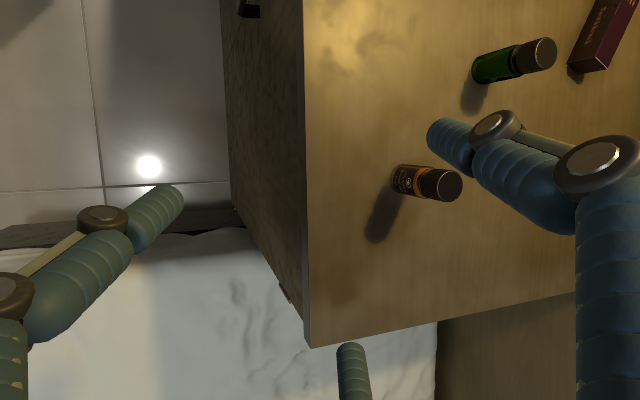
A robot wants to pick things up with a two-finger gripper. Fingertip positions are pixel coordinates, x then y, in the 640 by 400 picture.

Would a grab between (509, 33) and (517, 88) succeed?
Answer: Yes

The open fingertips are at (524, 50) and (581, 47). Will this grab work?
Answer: No

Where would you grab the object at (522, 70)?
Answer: [[506, 31], [513, 92]]

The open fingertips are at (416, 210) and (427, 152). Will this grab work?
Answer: Yes

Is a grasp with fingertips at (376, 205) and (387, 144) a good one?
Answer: No

